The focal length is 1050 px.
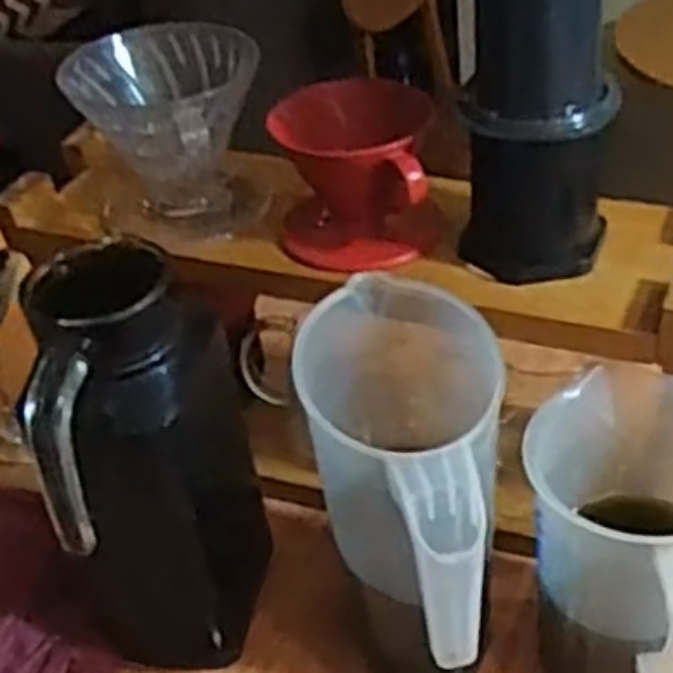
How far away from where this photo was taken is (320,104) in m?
0.633

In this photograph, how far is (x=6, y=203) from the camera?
69.3 cm

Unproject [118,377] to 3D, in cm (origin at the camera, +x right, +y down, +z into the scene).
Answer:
(-10.6, 2.2, 52.2)

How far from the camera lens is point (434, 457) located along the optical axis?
465mm

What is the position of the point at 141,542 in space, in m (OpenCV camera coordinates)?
(-0.110, 0.117, 0.590)

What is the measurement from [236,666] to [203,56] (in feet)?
1.243

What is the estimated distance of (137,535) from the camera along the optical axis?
59.0 centimetres

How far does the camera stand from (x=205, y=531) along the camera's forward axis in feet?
1.927

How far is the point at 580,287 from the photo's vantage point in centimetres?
58.6

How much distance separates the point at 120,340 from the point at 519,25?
247 mm

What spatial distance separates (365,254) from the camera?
0.633 metres

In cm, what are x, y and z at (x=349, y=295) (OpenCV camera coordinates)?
(0.8, -2.0, 57.4)

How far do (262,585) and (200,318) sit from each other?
204 mm

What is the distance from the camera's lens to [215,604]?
598 mm

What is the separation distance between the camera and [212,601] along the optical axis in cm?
59.5
